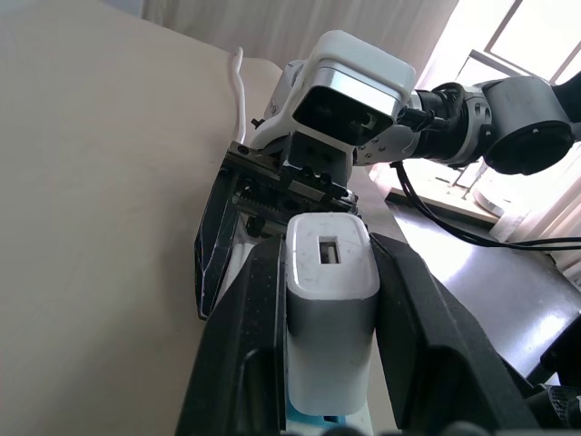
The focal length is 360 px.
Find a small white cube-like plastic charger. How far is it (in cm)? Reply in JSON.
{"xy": [330, 319], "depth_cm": 8.2}
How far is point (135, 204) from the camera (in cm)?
21.6
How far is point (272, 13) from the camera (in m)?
1.084
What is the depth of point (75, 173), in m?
0.218
